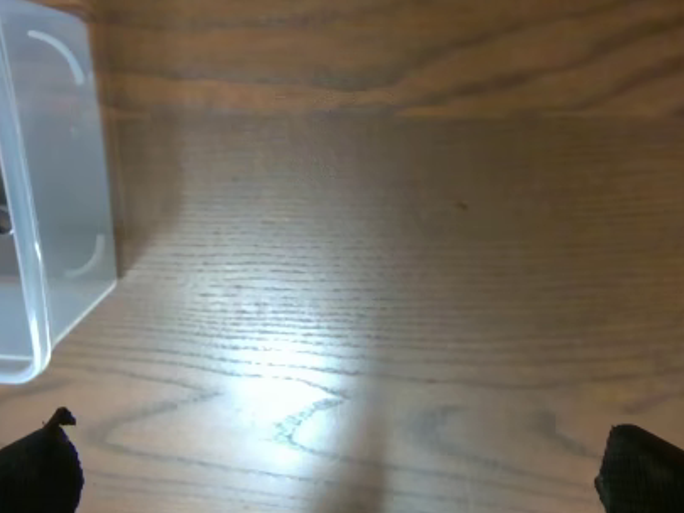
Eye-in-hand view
From where this photo was taken, how far away is the spot at pixel (669, 169)?
A) 0.292 m
B) 0.182 m
C) 0.113 m
A
At what distance from the camera does the spot at pixel (254, 502) appear?
A) 0.165 m
B) 0.255 m
C) 0.395 m
C
How much extra distance from the camera does the spot at pixel (450, 490) have compared with the spot at pixel (141, 10)?
A) 0.077 m
B) 0.141 m
C) 0.260 m
D) 0.042 m
A
Between the spot at pixel (450, 490) and the spot at pixel (669, 169), how far is it?
A) 0.084 m
B) 0.415 m
C) 0.243 m
D) 0.143 m
C
